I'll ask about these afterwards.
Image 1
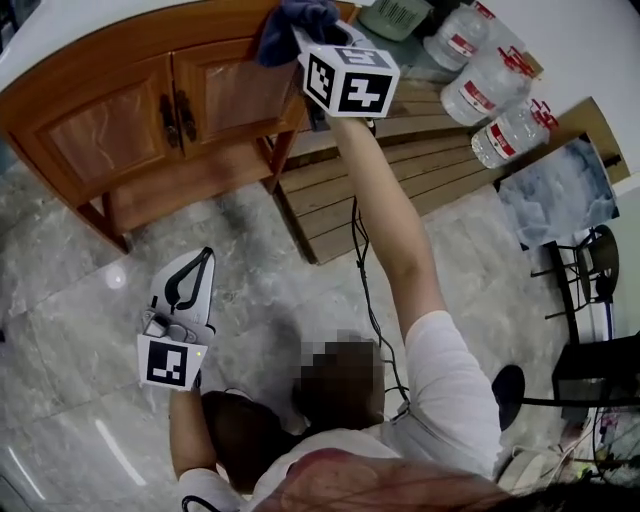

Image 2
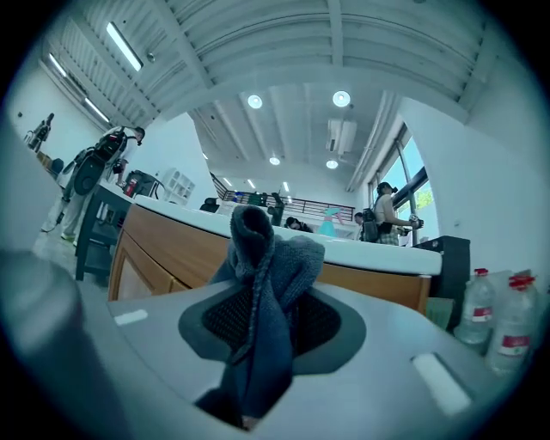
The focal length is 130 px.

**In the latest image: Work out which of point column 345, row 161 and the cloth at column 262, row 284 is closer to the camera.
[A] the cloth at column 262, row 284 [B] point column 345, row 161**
[A] the cloth at column 262, row 284

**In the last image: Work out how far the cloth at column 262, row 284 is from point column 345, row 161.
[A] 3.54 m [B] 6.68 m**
[B] 6.68 m

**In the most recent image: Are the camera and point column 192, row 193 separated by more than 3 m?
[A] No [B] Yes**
[B] Yes

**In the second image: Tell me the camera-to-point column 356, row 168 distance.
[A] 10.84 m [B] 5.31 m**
[B] 5.31 m

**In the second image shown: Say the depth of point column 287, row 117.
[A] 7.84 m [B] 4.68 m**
[B] 4.68 m

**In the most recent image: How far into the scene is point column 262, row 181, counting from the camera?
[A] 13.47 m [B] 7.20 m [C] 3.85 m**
[B] 7.20 m

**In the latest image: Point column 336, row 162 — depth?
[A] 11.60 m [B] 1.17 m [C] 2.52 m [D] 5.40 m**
[D] 5.40 m

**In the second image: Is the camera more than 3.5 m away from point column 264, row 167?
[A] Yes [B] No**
[A] Yes

